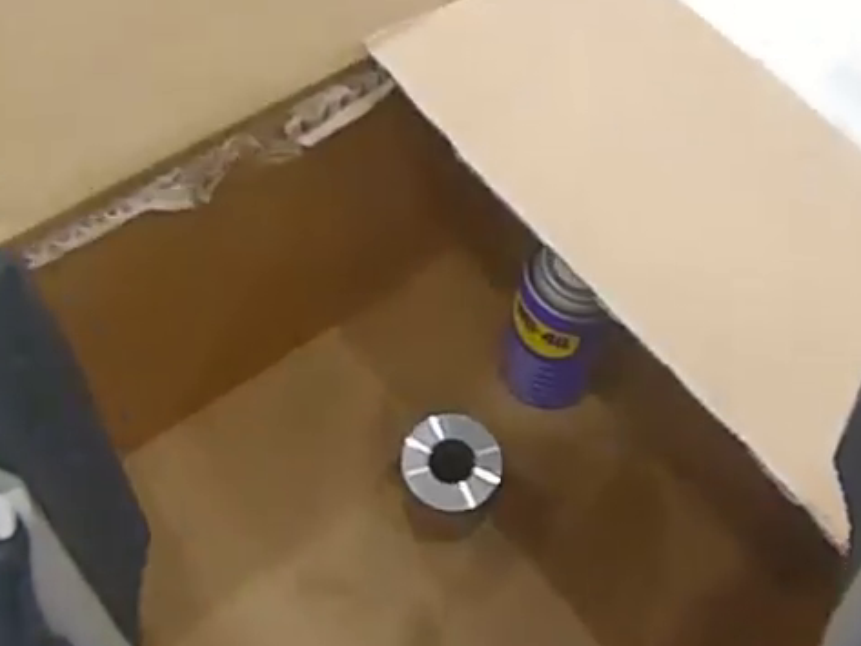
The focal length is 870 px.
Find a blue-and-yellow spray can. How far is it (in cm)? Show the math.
Location: (556, 333)
Endpoints: (512, 317), (600, 347)
Span in the image = sqrt((600 - 512)^2 + (347 - 317)^2) = 93 px
Actual span ≈ 3.7 cm
Depth = focal length * actual span / span in the image = 870 * 3.7 / 93 = 34.6 cm
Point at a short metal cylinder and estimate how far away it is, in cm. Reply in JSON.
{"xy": [452, 464], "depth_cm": 34.3}
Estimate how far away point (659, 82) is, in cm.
29.9
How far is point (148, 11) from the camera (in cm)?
27.9
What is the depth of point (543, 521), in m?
0.375
